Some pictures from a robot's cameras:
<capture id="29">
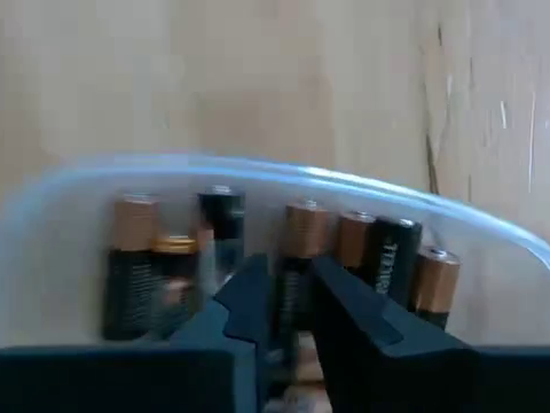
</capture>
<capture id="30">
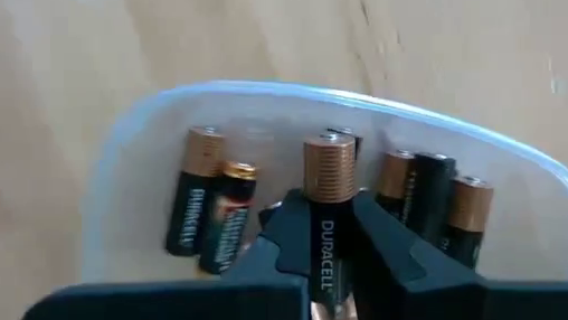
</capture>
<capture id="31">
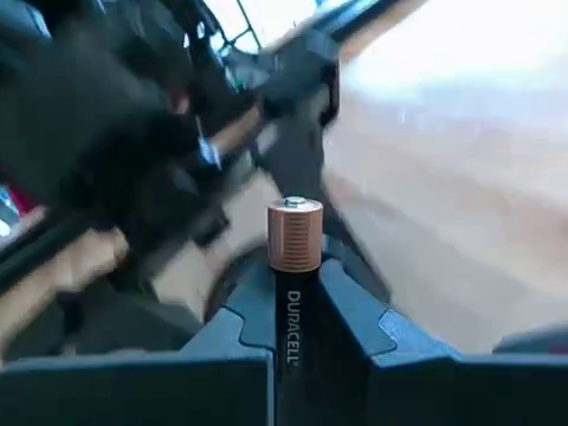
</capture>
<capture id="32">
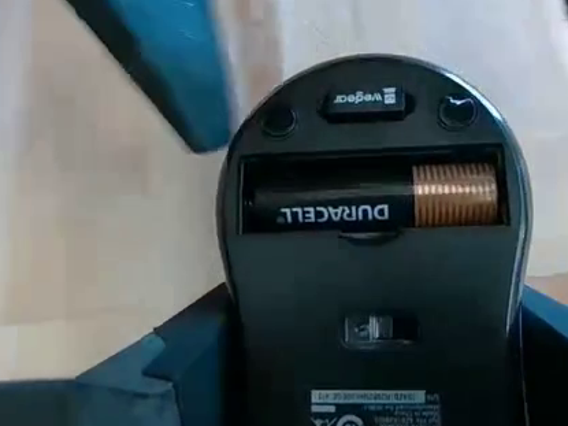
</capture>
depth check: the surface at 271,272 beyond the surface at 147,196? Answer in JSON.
{"estimate": false}
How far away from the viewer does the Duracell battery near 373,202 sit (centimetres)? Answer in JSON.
{"estimate_cm": 8.5}
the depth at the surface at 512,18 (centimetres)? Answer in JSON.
{"estimate_cm": 13.2}
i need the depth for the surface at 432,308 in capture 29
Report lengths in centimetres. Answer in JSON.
{"estimate_cm": 10.7}
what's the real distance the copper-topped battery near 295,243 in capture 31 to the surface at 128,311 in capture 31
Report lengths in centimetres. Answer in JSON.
{"estimate_cm": 8.5}
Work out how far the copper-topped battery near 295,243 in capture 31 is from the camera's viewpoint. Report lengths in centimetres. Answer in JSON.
{"estimate_cm": 9.4}
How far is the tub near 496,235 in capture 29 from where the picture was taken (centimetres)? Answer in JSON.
{"estimate_cm": 12.5}
